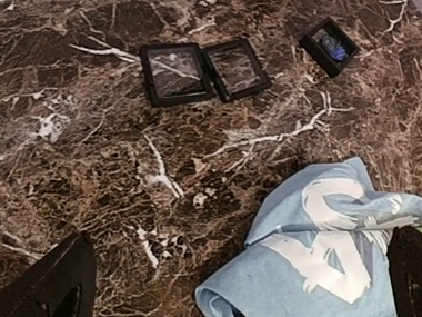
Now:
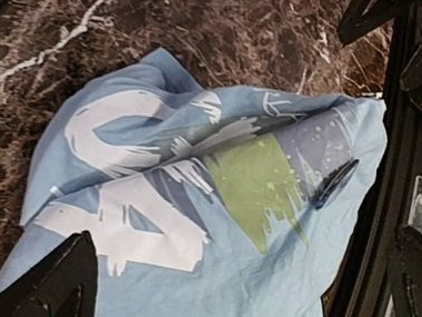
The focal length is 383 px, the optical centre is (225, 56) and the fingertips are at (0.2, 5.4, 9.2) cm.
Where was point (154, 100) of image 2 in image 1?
[360, 189]
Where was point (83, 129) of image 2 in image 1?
[316, 194]
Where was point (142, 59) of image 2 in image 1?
[345, 160]
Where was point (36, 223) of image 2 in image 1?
[262, 244]
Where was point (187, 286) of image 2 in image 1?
[345, 312]
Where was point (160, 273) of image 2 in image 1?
[333, 298]
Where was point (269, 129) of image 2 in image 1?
out of view
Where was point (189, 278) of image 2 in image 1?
[348, 307]
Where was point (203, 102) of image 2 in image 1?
[392, 199]
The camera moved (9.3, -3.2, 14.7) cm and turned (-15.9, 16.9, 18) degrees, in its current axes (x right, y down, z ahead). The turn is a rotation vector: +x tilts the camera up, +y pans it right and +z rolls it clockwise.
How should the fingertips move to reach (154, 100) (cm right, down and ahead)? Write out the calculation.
Match in image 1: (360, 189)
Lens distortion: too large to triangulate
Depth ≈ 26.1 cm
Right of the camera = (x − centre x) × depth ÷ focal length = (154 − 225) × 26.1 ÷ 383 = -4.8 cm
Down from the camera = (y − centre y) × depth ÷ focal length = (100 − 56) × 26.1 ÷ 383 = 3.0 cm
From the fingertips = (right, down, depth) − fingertips = (-4.8, 3.0, 26.1) − (0.2, 5.4, 9.2) = (-5.0, -2.4, 16.9) cm
If I closed now, would that point be between the fingertips? no
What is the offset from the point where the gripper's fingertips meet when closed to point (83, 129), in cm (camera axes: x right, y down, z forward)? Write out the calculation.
Match in image 1: (316, 194)
Lens distortion: too large to triangulate
Depth ≈ 23.5 cm
Right of the camera ≈ -9.3 cm
Down from the camera ≈ 4.8 cm
From the fingertips = (right, down, depth) − fingertips = (-9.3, 4.8, 23.5) − (0.2, 5.4, 9.2) = (-9.5, -0.6, 14.3) cm
If I closed now, would that point be between the fingertips? no
